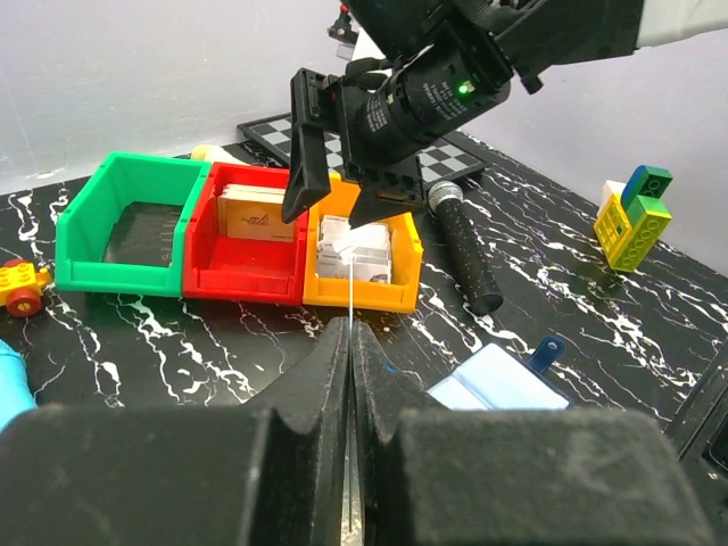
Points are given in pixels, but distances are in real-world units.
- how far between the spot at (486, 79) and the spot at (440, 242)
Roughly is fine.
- 0.36 metres
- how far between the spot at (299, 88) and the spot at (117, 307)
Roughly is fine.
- 0.29 metres
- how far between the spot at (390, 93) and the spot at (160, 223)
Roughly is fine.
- 0.35 metres
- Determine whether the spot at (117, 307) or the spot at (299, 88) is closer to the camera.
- the spot at (299, 88)
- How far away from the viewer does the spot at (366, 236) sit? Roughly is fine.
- 0.57 metres
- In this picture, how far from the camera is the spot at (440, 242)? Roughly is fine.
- 0.62 metres
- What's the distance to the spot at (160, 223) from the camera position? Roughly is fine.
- 0.54 metres
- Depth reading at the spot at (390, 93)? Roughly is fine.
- 0.32 metres
